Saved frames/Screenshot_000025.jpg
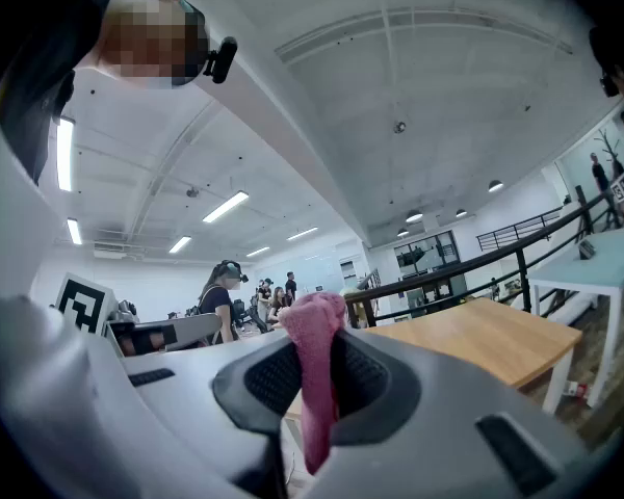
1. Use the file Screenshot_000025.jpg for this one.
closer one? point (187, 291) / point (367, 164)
Point (367, 164).
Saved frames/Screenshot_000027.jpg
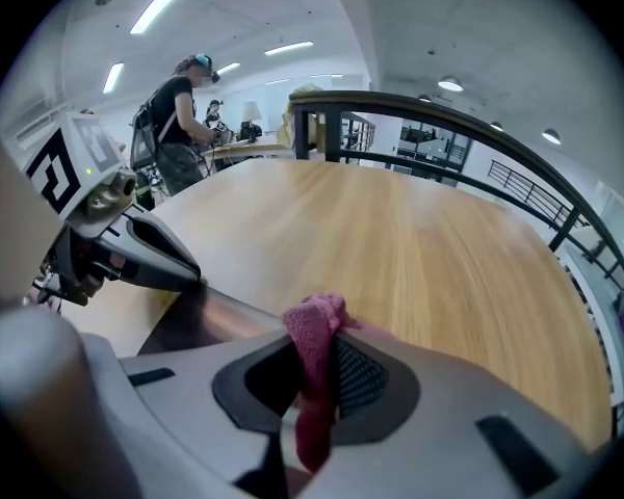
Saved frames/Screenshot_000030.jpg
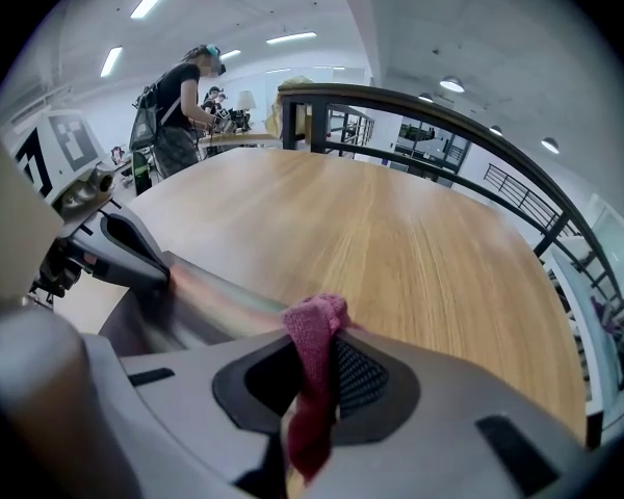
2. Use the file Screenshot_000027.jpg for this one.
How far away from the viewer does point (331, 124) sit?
51 centimeters.
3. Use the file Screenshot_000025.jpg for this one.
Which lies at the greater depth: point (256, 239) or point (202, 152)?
Point (256, 239).
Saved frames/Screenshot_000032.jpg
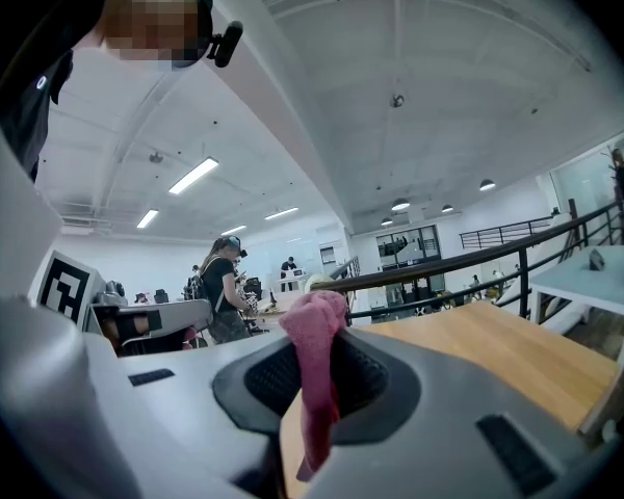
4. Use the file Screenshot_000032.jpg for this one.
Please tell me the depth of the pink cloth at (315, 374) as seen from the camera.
9 centimeters.
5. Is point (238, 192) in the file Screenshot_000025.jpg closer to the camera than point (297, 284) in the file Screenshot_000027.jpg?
No.
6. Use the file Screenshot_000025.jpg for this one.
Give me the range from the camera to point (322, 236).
614 centimeters.
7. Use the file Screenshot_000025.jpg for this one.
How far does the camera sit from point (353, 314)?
123 centimeters.
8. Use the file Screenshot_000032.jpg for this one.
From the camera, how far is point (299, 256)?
562 centimeters.
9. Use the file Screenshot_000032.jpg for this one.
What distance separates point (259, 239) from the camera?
609 centimeters.
